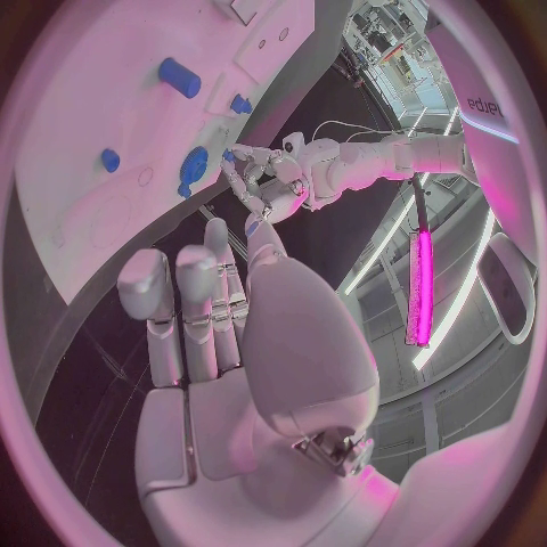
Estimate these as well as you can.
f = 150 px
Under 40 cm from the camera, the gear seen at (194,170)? Yes.
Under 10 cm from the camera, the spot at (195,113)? No.
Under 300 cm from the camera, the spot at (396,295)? Yes.
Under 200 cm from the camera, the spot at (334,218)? Yes.
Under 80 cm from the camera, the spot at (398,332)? No.
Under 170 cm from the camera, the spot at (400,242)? No.
